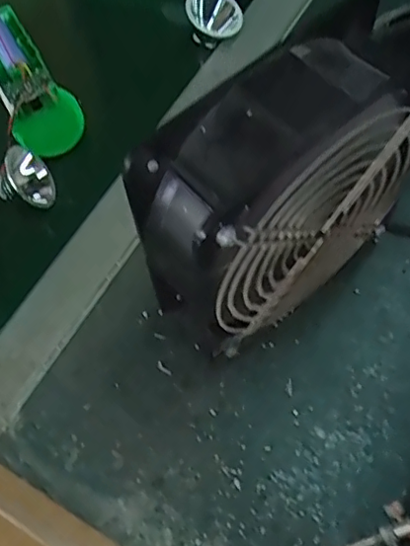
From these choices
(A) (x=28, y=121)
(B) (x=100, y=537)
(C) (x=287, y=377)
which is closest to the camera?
(B) (x=100, y=537)

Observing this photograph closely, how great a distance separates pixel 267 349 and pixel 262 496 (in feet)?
0.281

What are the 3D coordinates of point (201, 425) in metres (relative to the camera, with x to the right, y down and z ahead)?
(-0.002, 0.088, 0.331)

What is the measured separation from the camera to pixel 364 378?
34.1cm

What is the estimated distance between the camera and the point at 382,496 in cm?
30.9

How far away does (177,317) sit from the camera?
0.359 m

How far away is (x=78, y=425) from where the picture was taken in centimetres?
33.2

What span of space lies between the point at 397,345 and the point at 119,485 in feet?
0.598

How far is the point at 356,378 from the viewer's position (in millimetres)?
341

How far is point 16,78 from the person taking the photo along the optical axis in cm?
41.4

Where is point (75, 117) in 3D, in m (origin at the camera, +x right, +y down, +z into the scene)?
(-0.087, -0.103, 0.401)

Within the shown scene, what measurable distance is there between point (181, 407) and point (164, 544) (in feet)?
0.251

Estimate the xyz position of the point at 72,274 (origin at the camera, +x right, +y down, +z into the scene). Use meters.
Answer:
(-0.086, 0.002, 0.379)

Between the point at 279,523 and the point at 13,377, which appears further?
the point at 13,377

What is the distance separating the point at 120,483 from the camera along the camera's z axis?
0.317 meters

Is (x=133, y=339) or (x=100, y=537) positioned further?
(x=133, y=339)

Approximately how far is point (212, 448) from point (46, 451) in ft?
0.314

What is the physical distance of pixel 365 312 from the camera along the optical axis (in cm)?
36.0

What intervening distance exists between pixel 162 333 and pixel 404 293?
150 millimetres

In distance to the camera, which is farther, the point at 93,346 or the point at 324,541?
the point at 93,346

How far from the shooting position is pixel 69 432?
33.0 cm

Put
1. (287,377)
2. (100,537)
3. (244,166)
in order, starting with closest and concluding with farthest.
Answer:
(244,166)
(100,537)
(287,377)

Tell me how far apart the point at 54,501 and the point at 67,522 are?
0.015 m
